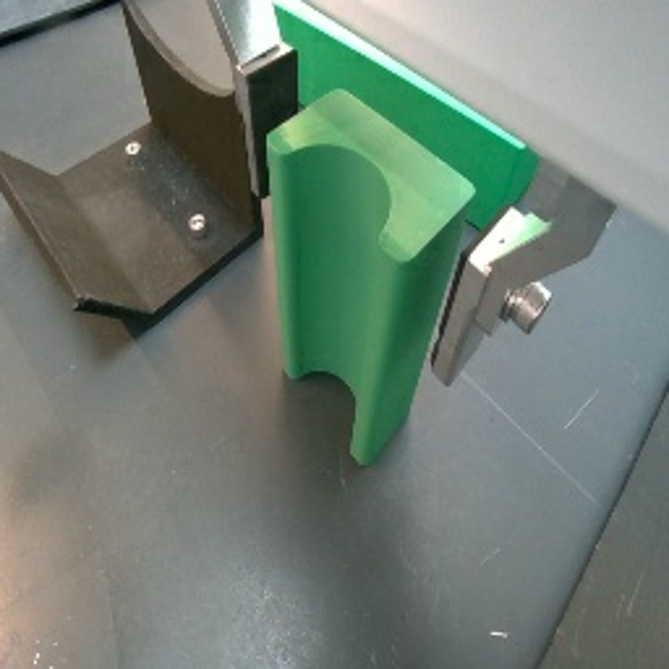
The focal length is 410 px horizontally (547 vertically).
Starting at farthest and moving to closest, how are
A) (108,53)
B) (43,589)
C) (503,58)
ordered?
(108,53) > (43,589) > (503,58)

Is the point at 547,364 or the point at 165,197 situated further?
the point at 165,197

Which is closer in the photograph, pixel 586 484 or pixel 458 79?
pixel 458 79

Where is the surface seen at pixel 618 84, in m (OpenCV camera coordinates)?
(0.040, -0.026, 0.055)

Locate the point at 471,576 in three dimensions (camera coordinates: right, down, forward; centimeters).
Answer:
(6.0, 7.4, 16.8)

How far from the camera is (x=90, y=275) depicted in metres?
0.20

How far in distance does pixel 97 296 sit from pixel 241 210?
0.303ft

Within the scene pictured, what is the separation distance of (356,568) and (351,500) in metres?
0.02

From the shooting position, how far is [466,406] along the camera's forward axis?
204 mm

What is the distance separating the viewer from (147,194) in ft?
0.85

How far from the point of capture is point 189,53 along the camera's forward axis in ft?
1.16

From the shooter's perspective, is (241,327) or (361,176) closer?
(361,176)

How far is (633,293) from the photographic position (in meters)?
0.24

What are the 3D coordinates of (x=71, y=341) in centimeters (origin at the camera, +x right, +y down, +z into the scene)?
(-13.5, 0.2, 21.5)

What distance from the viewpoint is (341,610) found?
16.1 cm

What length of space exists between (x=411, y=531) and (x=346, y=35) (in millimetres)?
233

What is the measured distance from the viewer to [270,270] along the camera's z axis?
0.24 metres

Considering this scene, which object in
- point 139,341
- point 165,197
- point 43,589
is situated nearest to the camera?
point 43,589

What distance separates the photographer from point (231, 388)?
20.5 cm

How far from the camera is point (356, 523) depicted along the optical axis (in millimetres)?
176

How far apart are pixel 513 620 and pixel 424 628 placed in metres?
0.04

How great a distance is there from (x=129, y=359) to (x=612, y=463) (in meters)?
0.24

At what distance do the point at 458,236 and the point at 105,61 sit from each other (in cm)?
35.0
